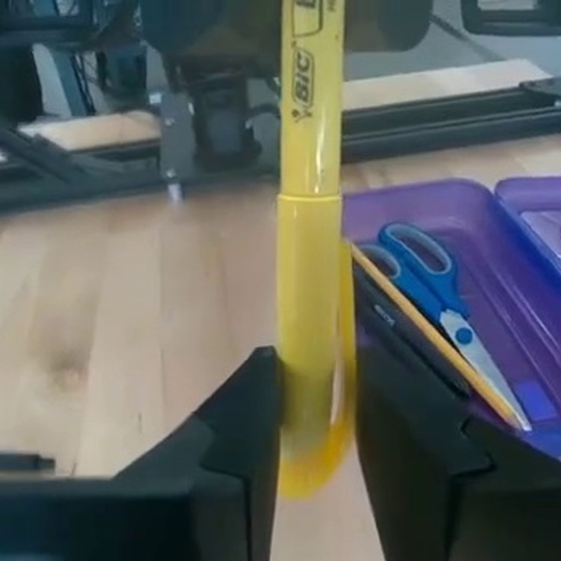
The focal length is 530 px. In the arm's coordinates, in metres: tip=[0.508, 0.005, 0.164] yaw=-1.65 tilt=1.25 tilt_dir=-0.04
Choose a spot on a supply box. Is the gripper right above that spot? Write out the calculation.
Supply box: at (534, 323)
Where the gripper would land: (324, 378)
Error right in the picture ~ 0.141 m
Error up in the picture ~ 0.173 m
Picture right, in the arm's axes = (cos(yaw), sin(yaw)) = (cos(-1.65), sin(-1.65)) = (-0.079, -0.997)
Picture up, in the arm's axes = (-sin(yaw), cos(yaw)) = (0.997, -0.079)
Move = error right * picture right + error up * picture up = 0.141 * (-0.079, -0.997) + 0.173 * (0.997, -0.079) = (0.161, -0.154) m
New position = tip + move = (0.508, 0.005) + (0.161, -0.154) = (0.669, -0.149) m
Distance to move = sqrt(0.161**2 + (-0.154)**2) = 0.223 m
Lined up (within 0.02 m)? 0.223 >= 0.02, so no
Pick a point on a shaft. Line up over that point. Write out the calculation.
Shaft: at (306, 95)
Where the gripper would land: (324, 378)
Error right in the picture ~ 0.000 m
Error up in the picture ~ 0.013 m
Picture right, in the arm's axes = (cos(yaw), sin(yaw)) = (cos(-1.65), sin(-1.65)) = (-0.079, -0.997)
Picture up, in the arm's axes = (-sin(yaw), cos(yaw)) = (0.997, -0.079)
Move = error right * picture right + error up * picture up = 0.000 * (-0.079, -0.997) + 0.013 * (0.997, -0.079) = (0.013, -0.001) m
New position = tip + move = (0.508, 0.005) + (0.013, -0.001) = (0.521, 0.004) m
Distance to move = sqrt(0.013**2 + (-0.001)**2) = 0.013 m
Lined up already (within 0.02 m)? 0.013 < 0.02, so yes
